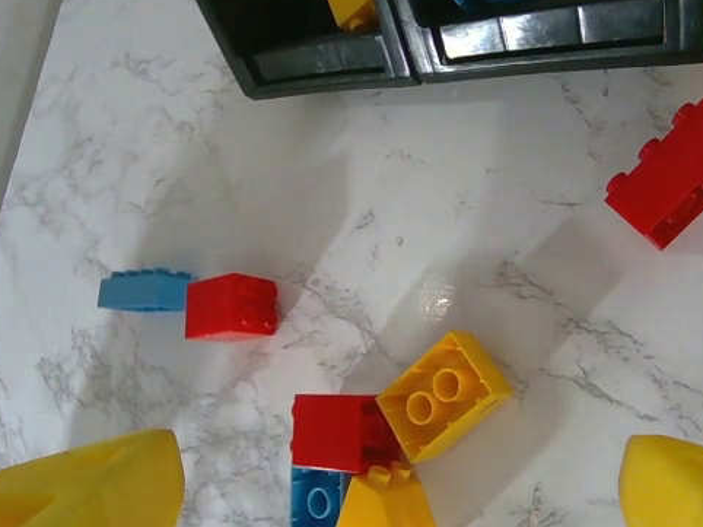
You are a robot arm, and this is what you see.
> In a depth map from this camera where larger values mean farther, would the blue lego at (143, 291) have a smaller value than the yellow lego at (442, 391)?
no
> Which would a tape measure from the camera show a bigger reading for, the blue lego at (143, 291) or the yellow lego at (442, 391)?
the blue lego
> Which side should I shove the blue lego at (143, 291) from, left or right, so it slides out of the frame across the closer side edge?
right
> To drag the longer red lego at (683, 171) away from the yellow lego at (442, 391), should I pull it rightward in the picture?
yes
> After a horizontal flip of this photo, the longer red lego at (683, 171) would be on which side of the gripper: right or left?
left
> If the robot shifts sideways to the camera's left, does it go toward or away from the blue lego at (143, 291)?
toward
